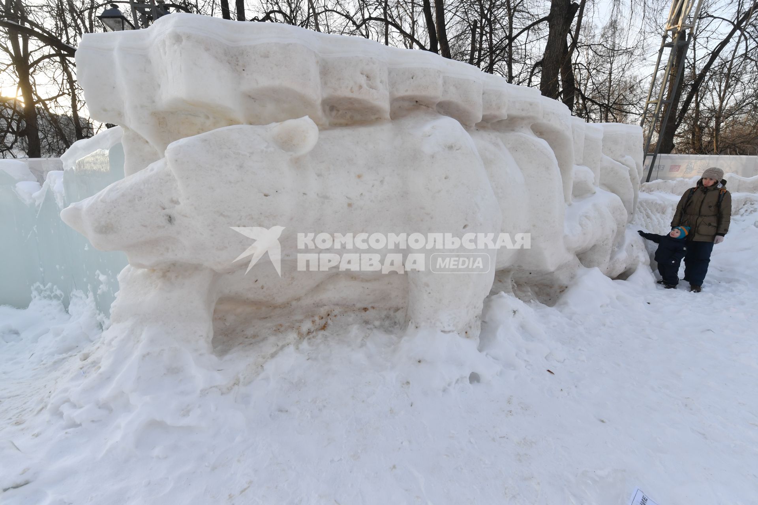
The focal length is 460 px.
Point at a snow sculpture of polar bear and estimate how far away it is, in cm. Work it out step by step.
Location: (340, 169)
Opposite edges: (90, 110), (631, 201)
Apparent size = √((631 − 90)² + (201 − 110)²) = 549 px
Actual size ≈ 400.6 cm
Depth = focal length × actual size / apparent size = 460 × 400.6 / 549 = 335.7 cm
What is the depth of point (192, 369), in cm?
294.8
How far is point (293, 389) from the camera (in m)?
3.022
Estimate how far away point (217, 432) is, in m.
2.655
